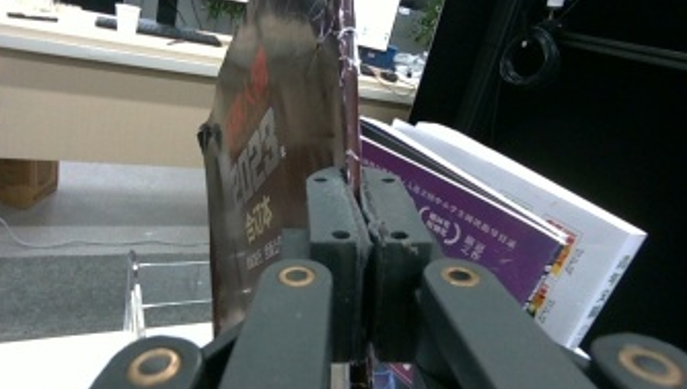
Operator: Which is closer to where the photo was taken from, the spot at (467, 276) or the racked books seen at (507, 235)?
Robot: The spot at (467, 276).
Operator: quick check: the spot at (171, 54) or the spot at (626, 200) closer to cam?
Robot: The spot at (626, 200).
Operator: Estimate the distance between the camera and the spot at (665, 163). A rough figure will do. Don't use digits.
Robot: One hundred ten centimetres.
Operator: In the actual world, the racked books seen at (507, 235) are how far from the spot at (626, 213)? A rough figure will do. Don't use digits.
Robot: One hundred twelve centimetres.
Operator: From the camera, how far is the spot at (295, 256)? A rough figure will do. Don't use digits.
Robot: Eight centimetres.
Operator: What's the camera's distance to the spot at (618, 19)? A rough figure will do. Don't use digits.
Robot: One hundred seventeen centimetres.
Operator: What's the camera's distance to the spot at (626, 213)? A rough figure will do. Don't use digits.
Robot: One hundred sixteen centimetres.
